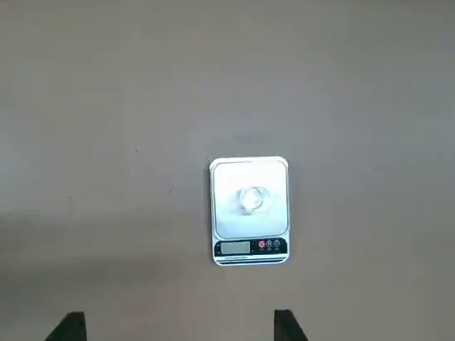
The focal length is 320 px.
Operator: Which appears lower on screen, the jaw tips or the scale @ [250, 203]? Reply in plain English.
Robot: In the picture, the jaw tips appear lower than the scale @ [250, 203].
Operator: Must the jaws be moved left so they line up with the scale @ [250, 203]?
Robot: No
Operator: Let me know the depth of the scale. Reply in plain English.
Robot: It's roughly 59.1 cm from the lens.
